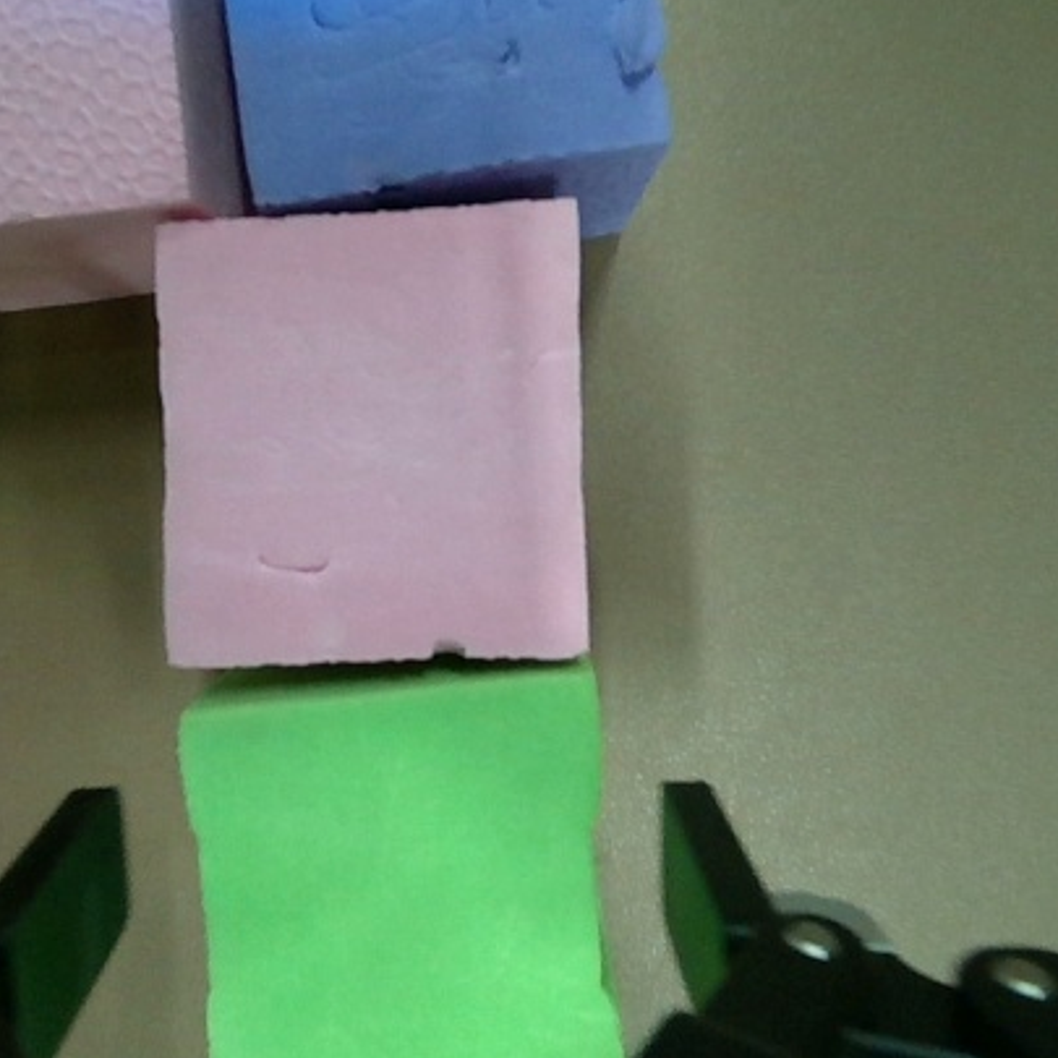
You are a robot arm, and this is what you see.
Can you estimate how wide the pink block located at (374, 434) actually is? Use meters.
0.059 meters, roughly.

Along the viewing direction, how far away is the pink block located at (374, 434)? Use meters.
0.141 meters from the camera.

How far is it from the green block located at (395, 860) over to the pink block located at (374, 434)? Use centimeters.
It's about 5.9 centimeters.

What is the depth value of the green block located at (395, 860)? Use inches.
5.5 inches or so.

